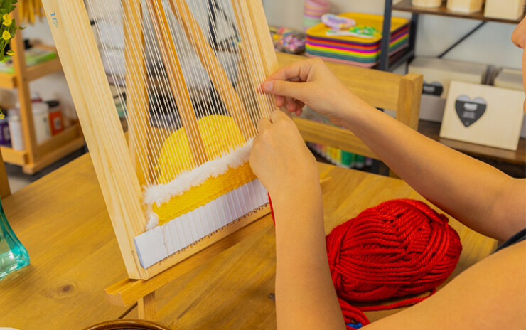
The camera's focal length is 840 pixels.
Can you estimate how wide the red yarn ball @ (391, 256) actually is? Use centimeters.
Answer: 16.6 centimeters.
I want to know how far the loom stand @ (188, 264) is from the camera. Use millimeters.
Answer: 1048 millimeters.
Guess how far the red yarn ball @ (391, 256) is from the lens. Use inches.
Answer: 41.8 inches.
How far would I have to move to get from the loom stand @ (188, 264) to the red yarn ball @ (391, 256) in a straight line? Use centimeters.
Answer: 25.7 centimeters.
